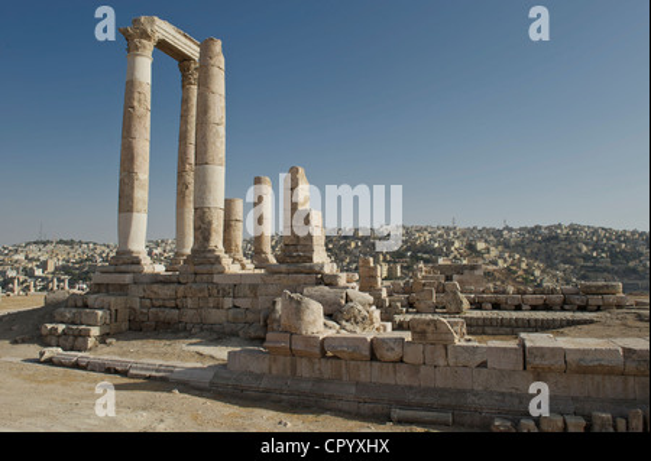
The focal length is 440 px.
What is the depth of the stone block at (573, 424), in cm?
522.7
